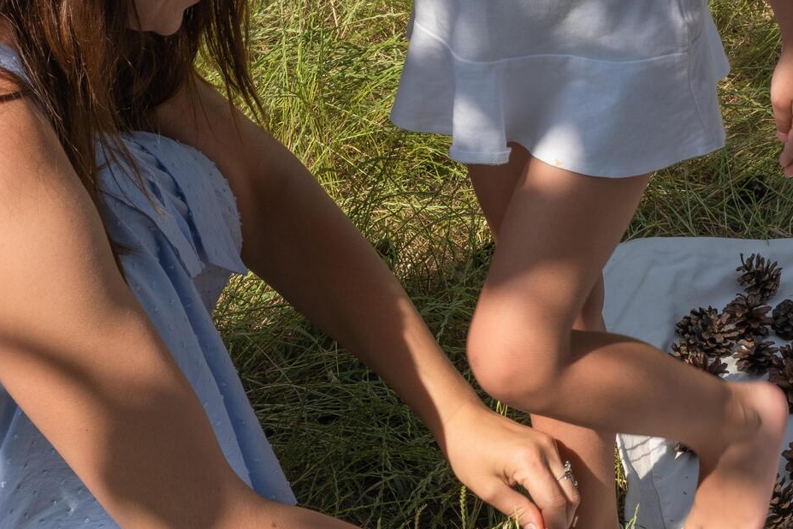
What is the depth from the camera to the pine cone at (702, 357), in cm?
234.8
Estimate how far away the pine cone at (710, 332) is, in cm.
237.5
